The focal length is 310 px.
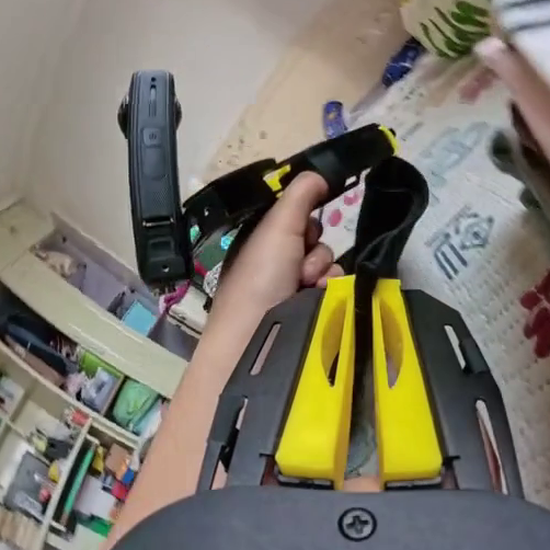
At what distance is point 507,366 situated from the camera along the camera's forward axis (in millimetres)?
191

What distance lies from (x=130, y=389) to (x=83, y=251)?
212.7cm

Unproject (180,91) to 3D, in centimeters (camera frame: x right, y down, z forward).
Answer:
(-107.7, -186.1, 291.1)

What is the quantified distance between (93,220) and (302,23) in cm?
354.2

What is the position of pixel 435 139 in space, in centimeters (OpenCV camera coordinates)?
(36.0, -32.9, 62.0)

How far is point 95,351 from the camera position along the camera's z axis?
364.7cm

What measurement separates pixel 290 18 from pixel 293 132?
113.4 centimetres

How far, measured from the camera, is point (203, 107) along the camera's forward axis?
9.971 ft

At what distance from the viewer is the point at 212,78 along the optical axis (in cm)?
284.7

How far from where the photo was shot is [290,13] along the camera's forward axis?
92.00 inches

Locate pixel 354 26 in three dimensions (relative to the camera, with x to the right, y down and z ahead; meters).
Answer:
(0.564, -2.285, 2.258)

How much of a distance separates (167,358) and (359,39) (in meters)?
4.337

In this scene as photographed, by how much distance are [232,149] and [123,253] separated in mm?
2228

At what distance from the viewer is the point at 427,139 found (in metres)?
0.663

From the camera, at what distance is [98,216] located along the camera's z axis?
13.153 feet

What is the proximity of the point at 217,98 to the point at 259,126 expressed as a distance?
55.3cm

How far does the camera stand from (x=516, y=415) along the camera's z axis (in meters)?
0.160

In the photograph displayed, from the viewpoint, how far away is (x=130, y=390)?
3655 millimetres
